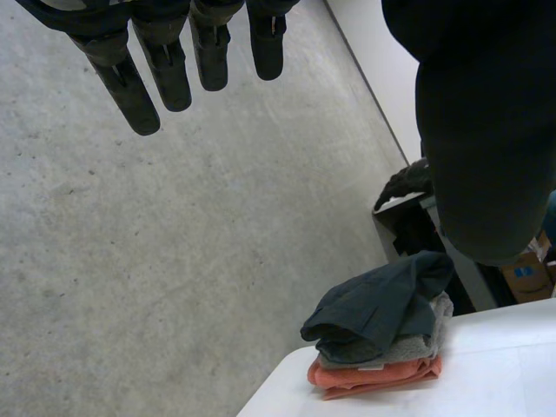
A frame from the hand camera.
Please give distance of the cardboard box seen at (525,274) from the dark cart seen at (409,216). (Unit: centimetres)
Approx. 58.4 centimetres.

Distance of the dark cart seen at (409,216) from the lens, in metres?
Approx. 1.856 metres.

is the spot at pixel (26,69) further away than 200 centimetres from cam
No.

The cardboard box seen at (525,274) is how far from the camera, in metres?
Approx. 1.593 metres.

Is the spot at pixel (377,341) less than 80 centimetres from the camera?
Yes.

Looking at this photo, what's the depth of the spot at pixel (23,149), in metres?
Approx. 0.611 metres.

